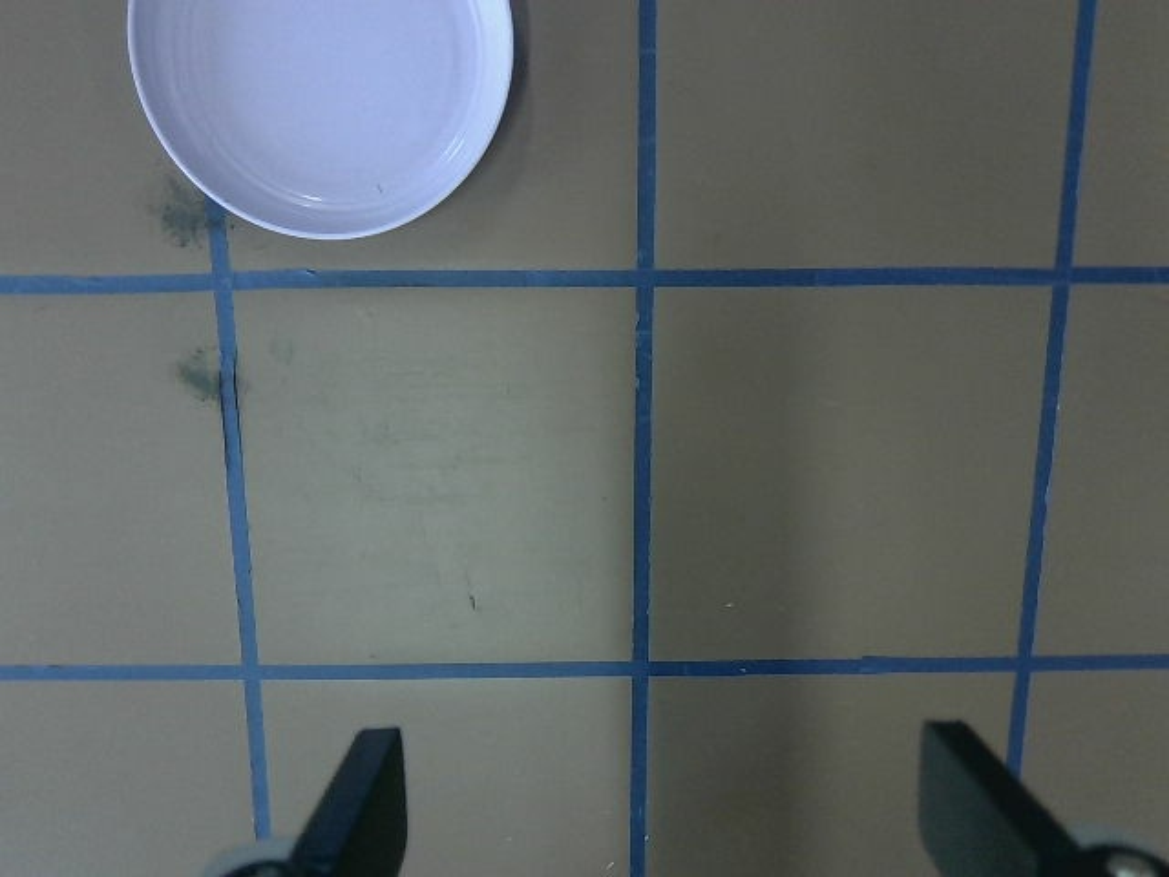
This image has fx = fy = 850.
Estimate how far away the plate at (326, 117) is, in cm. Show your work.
Actual size: about 18.2 cm
Edge pixels: (148, 119), (497, 119)
Size in pixels = 497 - 148 = 349 px
Depth = focal length * actual size / size in pixels = 850 * 18.2 / 349 = 44.3 cm
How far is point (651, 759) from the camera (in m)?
0.540
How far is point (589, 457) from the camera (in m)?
0.504
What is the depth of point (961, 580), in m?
0.521
